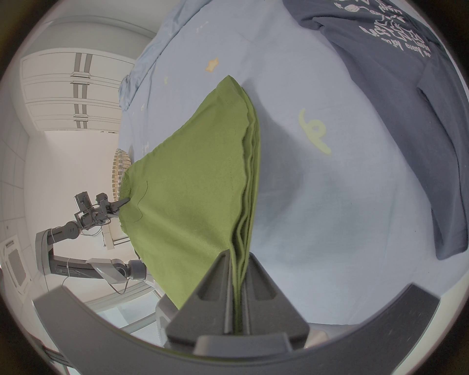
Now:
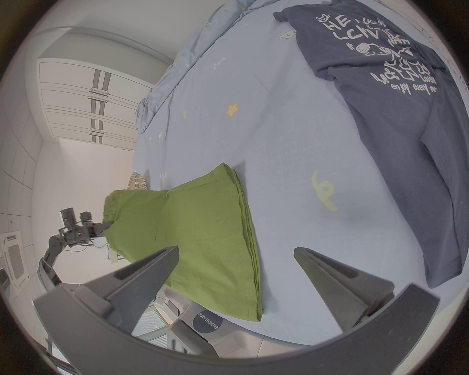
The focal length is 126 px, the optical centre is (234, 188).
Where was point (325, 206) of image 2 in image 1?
[316, 147]
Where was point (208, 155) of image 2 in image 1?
[187, 112]
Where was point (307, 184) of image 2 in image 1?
[294, 124]
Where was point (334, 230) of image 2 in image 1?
[329, 176]
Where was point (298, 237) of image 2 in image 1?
[286, 187]
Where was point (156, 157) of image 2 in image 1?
[138, 130]
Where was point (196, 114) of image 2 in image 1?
[176, 77]
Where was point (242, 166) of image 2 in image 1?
hidden
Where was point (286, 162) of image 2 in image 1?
[268, 104]
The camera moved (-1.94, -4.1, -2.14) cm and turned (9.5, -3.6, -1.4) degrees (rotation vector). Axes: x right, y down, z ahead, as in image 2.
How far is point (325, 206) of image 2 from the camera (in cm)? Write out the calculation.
Same point in image 1: (316, 147)
Lens distortion: too large to triangulate
Estimated depth ≈ 12.9 cm
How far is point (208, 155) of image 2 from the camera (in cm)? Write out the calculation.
Same point in image 1: (187, 112)
Lens distortion: too large to triangulate
Estimated depth ≈ 27.1 cm
